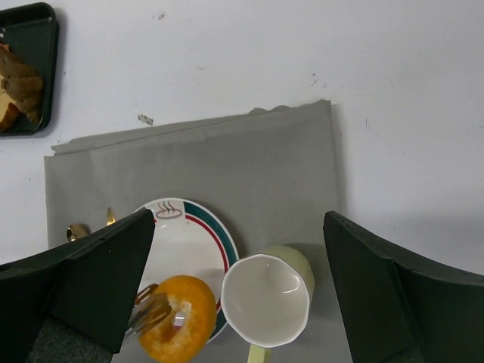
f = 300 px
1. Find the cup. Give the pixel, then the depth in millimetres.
column 266, row 303, 296 mm
